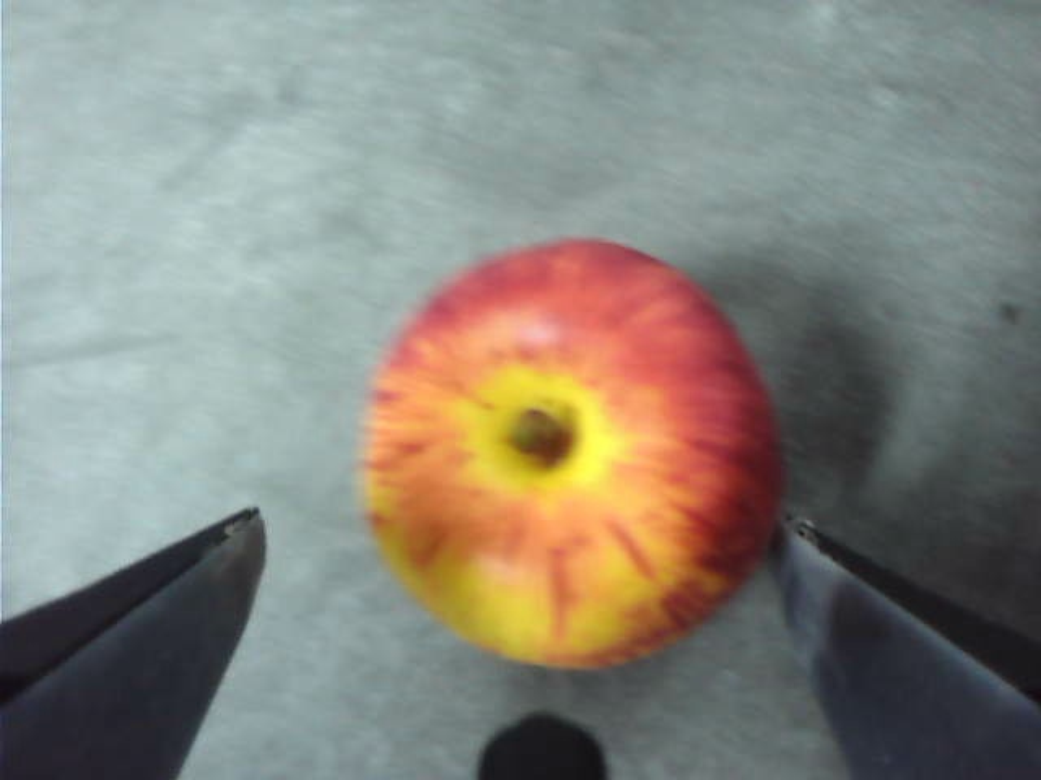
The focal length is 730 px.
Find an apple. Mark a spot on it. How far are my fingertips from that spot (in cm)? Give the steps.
Where the fingertips would meet: pixel (532, 528), depth ~ 13.4 cm
Apple: pixel (573, 459), depth ~ 10.2 cm
Ahead = object depth - fingertip depth = 10.2 - 13.4 = -3.2 cm
Right of the fingertips ~ 0.6 cm
Down from the fingertips ~ -1.6 cm
Total distance = sqrt(ahead**2 + right**2 + down**2) = sqrt((-3.2)**2 + 0.6**2 + (-1.6)**2) = 3.6 cm
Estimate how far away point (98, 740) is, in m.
0.085
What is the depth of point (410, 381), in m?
0.114
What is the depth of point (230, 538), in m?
0.112
